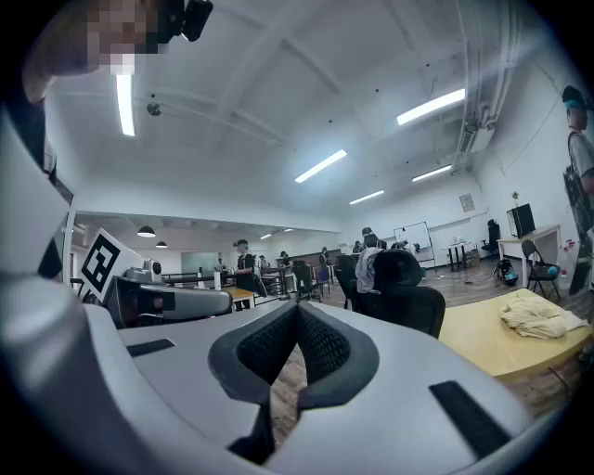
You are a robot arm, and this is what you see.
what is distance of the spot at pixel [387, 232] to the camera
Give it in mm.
4912mm
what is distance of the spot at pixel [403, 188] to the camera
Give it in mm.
4333mm
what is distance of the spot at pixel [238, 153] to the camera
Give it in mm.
3033mm
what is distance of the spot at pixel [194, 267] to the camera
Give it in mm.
6700mm
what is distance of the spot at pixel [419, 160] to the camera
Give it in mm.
3272mm
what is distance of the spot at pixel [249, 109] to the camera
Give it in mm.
2004mm
